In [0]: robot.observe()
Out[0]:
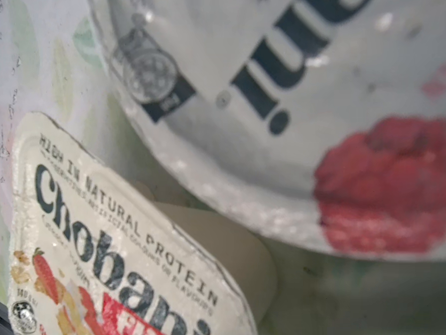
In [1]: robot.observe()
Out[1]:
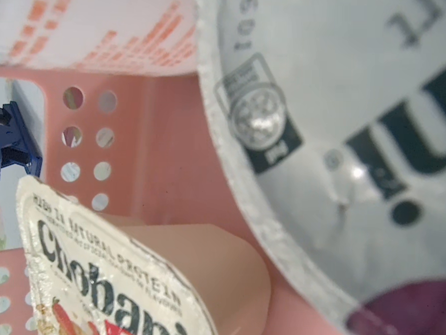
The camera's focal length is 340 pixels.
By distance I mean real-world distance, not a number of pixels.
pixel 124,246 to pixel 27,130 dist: 26 cm.
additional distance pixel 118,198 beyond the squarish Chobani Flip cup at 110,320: 7 cm.
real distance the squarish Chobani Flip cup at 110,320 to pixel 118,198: 8 cm.
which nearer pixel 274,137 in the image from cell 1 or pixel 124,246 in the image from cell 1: Pixel 274,137 in the image from cell 1.
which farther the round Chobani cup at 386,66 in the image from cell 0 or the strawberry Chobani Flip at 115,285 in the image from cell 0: The strawberry Chobani Flip.
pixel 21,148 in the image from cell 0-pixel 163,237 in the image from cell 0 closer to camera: Pixel 163,237 in the image from cell 0.
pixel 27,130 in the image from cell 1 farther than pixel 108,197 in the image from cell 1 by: 14 cm.
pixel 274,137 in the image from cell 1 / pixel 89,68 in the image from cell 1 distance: 7 cm.
